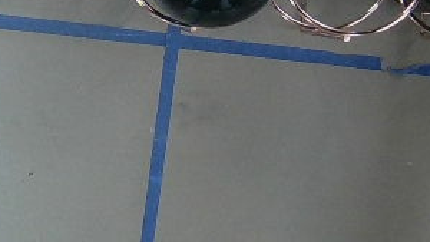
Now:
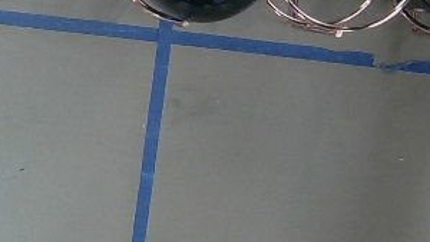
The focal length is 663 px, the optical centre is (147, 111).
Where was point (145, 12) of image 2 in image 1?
[153, 16]
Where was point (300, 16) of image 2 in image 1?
[307, 20]
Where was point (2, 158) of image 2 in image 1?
[11, 162]
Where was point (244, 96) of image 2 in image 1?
[252, 100]
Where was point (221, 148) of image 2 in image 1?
[229, 152]
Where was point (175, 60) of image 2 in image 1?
[183, 65]
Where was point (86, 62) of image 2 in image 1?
[94, 66]
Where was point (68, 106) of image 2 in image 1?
[76, 110]
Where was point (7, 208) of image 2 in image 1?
[16, 212]
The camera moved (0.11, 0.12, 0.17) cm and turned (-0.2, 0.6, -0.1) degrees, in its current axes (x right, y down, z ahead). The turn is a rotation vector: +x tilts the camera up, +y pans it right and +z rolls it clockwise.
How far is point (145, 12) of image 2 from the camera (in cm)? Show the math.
Match in image 1: (153, 16)
Lens distortion: small
Without the rotation = (153, 16) rotated by (0.2, -0.6, 0.1) degrees = (146, 14)
Shift in y = 14 − 12 = 2 px, too small to triangulate
Depth ≈ 47.1 cm
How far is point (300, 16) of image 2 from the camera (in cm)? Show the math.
Match in image 1: (307, 20)
Lens distortion: small
Without the rotation = (307, 20) rotated by (0.2, -0.6, 0.1) degrees = (300, 18)
Shift in y = 18 − 16 = 2 px, too small to triangulate
Depth ≈ 45.7 cm
